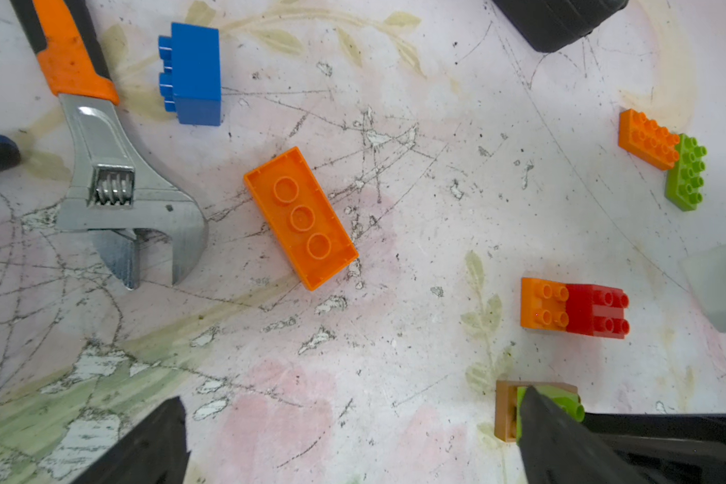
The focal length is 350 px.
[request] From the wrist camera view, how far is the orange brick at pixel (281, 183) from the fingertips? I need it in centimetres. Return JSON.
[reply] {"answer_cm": 11.4}
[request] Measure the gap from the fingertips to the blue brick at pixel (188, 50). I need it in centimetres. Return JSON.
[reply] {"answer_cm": 14.9}
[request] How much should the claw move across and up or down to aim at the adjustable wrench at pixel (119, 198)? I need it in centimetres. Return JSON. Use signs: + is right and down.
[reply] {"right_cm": -10.2, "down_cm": -2.9}
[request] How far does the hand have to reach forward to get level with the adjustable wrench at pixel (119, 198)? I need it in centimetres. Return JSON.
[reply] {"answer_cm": 7.6}
